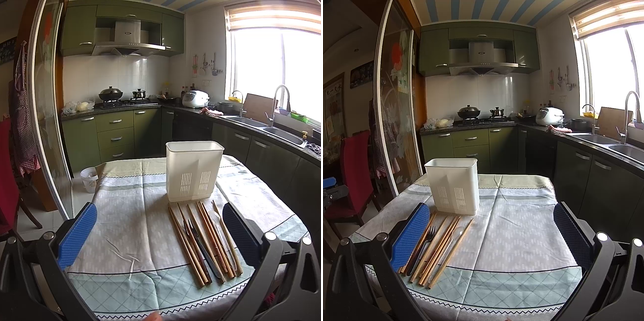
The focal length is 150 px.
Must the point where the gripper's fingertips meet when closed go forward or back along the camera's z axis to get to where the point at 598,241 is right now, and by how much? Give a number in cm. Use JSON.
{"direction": "back", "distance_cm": 7.4}

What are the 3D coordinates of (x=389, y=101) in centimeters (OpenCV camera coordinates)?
(-74.3, -46.5, 96.4)

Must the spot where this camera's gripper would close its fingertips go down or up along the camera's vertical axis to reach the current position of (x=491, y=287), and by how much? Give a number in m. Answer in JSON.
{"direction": "down", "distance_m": 0.197}

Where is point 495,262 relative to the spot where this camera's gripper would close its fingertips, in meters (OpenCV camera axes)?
(0.018, 0.176, 0.141)

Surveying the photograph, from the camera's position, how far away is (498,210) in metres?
0.439

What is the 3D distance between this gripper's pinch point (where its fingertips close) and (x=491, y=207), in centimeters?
34.9

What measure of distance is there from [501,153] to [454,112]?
983mm

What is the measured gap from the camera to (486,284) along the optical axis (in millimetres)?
217

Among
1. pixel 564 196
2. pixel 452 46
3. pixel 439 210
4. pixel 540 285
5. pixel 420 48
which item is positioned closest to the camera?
pixel 540 285

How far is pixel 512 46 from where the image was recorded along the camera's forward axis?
1.757 m

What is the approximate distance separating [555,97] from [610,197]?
1.615 metres

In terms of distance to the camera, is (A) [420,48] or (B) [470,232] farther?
(A) [420,48]

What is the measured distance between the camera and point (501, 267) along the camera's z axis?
25.4cm

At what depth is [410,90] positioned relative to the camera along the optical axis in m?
1.454

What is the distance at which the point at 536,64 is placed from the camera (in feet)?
6.055

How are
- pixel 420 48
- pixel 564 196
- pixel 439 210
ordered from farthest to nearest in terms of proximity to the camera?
pixel 420 48, pixel 564 196, pixel 439 210

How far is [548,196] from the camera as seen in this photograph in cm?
48.3

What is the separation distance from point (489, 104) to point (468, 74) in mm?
590

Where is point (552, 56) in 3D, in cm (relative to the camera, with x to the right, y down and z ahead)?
(95.1, -146.9, 160.1)

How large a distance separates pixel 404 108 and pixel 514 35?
184.4cm

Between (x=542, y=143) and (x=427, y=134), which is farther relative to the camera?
(x=427, y=134)

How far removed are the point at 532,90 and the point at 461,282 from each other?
2608mm

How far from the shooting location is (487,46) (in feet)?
5.714

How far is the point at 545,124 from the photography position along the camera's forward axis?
1561 mm

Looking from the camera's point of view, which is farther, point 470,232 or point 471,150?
point 471,150

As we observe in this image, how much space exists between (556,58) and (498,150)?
154.6cm

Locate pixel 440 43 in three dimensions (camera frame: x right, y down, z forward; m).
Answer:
(-0.608, -1.605, 1.569)
